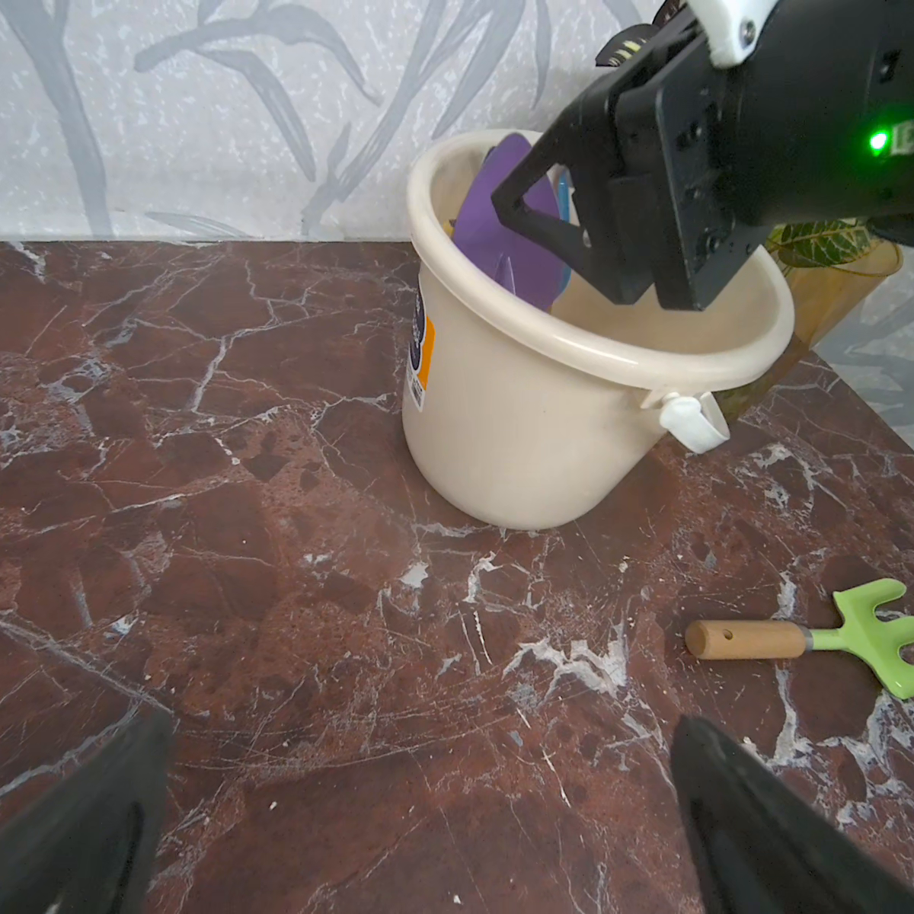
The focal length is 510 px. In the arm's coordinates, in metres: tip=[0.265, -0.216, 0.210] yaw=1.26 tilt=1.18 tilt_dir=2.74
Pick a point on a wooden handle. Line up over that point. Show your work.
Wooden handle: at (716, 639)
Spot straight below the gripper: (327, 849)
Error right in the picture ≈ 0.234 m
Error up in the picture ≈ 0.103 m
Picture right, in the arm's axes = (cos(yaw), sin(yaw)) = (cos(1.26), sin(1.26)) = (0.306, 0.952)
Picture up, in the arm's axes = (-sin(yaw), cos(yaw)) = (-0.952, 0.306)
Move = error right · picture right + error up · picture up = 0.234 · (0.306, 0.952) + 0.103 · (-0.952, 0.306) = (-0.026, 0.254) m
Target = tip + move = (0.265, -0.216) + (-0.026, 0.254) = (0.239, 0.038) m
Length of the move = √((-0.026)² + 0.254²) = 0.255 m
Lined up already (within 0.02 m)? 0.255 ≥ 0.02, so no
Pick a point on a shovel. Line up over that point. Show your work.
Shovel: at (873, 639)
Spot straight below the gripper: (327, 849)
Error right in the picture ≈ 0.378 m
Error up in the picture ≈ 0.119 m
Picture right, in the arm's axes = (cos(yaw), sin(yaw)) = (cos(1.26), sin(1.26)) = (0.306, 0.952)
Picture up, in the arm's axes = (-sin(yaw), cos(yaw)) = (-0.952, 0.306)
Move = error right · picture right + error up · picture up = 0.378 · (0.306, 0.952) + 0.119 · (-0.952, 0.306) = (0.002, 0.396) m
Target = tip + move = (0.265, -0.216) + (0.002, 0.396) = (0.267, 0.180) m
Length of the move = √(0.002² + 0.396²) = 0.396 m
Lined up already (within 0.02 m)? 0.396 ≥ 0.02, so no
